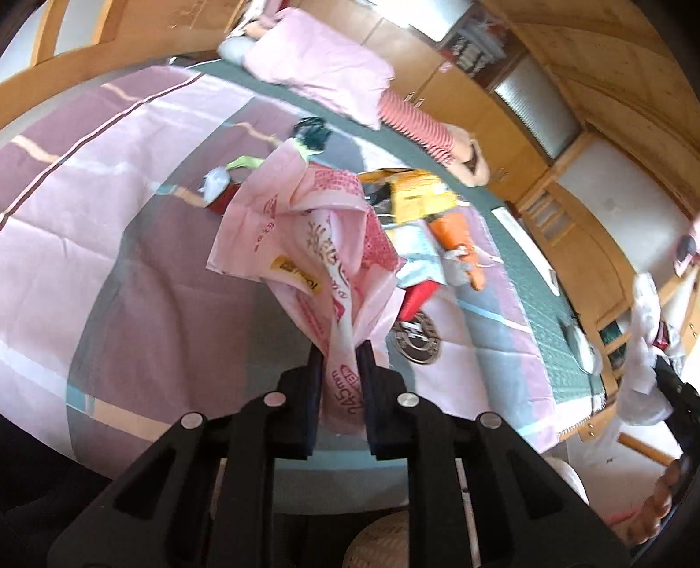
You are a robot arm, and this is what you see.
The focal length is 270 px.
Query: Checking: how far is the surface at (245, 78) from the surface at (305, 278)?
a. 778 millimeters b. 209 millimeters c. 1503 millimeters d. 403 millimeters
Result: a.
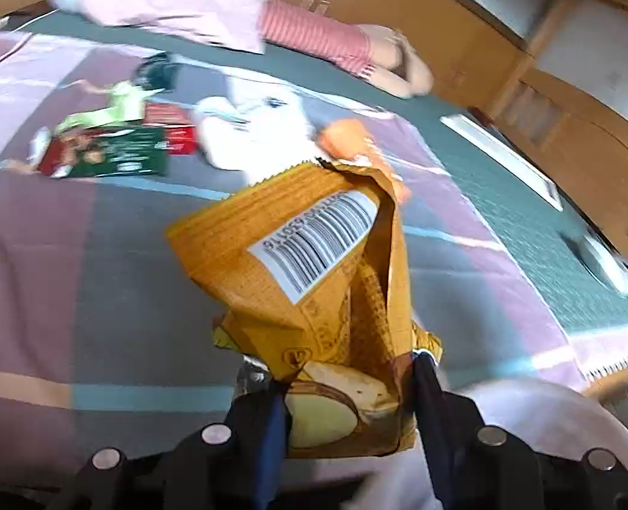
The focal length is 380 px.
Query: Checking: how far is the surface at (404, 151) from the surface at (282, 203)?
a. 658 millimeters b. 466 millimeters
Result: a.
